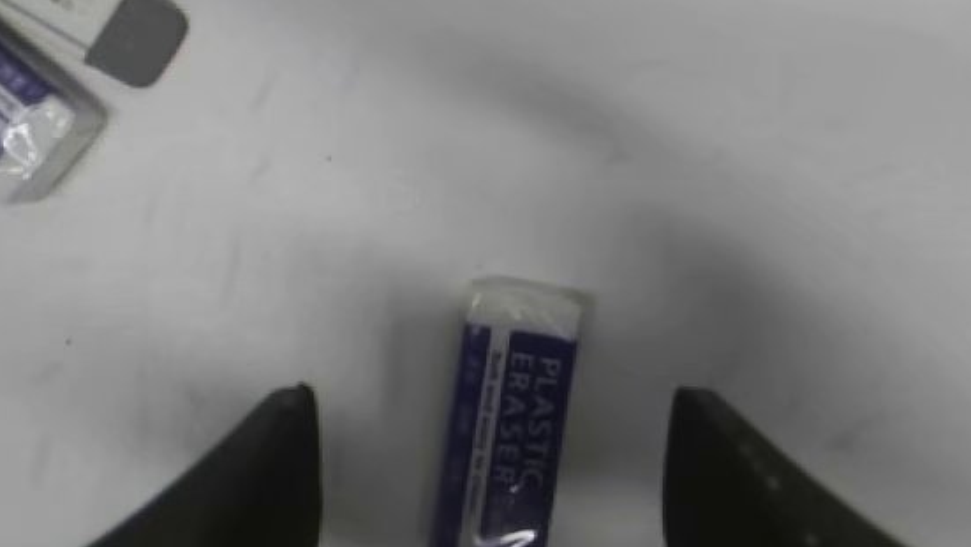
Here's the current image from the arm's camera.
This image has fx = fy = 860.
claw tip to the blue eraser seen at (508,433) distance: 2.3 cm
